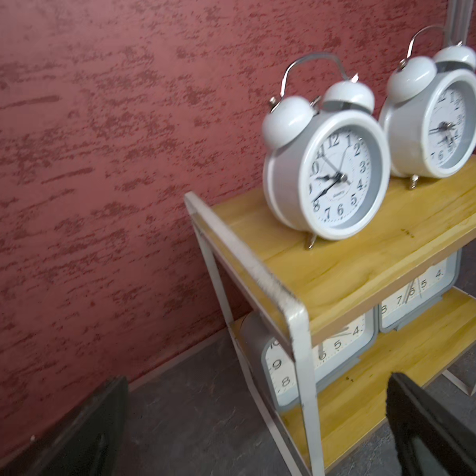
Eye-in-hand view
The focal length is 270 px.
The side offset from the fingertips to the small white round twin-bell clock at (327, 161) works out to 2 inches right.
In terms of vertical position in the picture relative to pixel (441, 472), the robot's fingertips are further up.
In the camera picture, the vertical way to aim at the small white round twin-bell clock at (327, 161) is up.
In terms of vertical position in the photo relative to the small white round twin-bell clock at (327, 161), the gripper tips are further down.
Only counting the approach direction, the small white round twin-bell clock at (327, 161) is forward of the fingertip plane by 5 inches.
